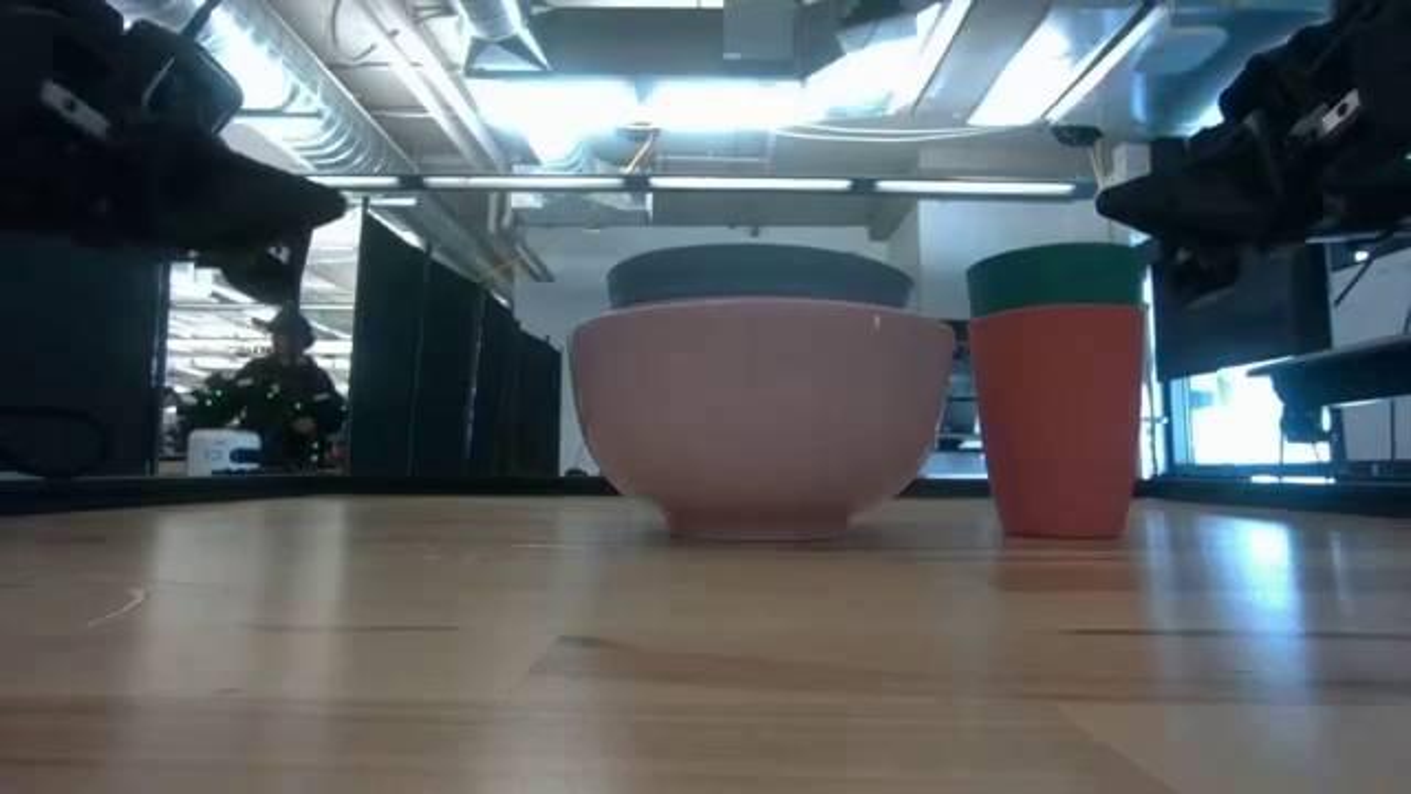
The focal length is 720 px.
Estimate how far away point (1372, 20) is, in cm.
36.5
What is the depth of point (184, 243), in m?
0.38
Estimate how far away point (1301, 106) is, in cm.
38.3
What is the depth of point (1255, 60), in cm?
39.6
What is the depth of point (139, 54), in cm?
35.8
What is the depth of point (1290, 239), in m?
0.39
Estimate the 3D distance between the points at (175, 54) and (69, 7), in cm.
7.5
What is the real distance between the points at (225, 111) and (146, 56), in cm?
4.5
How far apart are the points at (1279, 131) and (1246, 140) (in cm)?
5.0
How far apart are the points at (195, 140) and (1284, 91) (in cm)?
56.3
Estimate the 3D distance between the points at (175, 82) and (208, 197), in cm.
7.2
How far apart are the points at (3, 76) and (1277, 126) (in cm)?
60.3
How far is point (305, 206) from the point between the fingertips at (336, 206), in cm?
1.4
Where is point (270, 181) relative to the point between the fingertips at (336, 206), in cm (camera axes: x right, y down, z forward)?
-2.8, -0.9, -0.9
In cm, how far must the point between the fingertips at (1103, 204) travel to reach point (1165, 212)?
3.1
